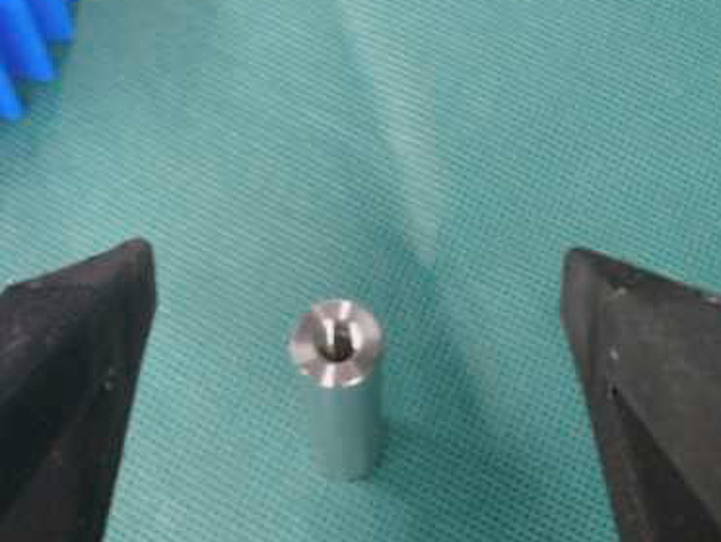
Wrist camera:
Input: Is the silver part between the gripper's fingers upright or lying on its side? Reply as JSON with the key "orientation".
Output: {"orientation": "upright"}
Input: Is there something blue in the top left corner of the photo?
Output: Yes, there is something blue in the top left corner.
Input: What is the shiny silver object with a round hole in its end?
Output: A hollow metal cylinder
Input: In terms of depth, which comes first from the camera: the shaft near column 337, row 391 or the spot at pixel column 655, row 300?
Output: The spot at pixel column 655, row 300
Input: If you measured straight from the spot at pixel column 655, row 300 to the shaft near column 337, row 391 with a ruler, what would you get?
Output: 49 mm
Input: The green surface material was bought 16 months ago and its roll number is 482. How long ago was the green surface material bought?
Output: 16 months ago
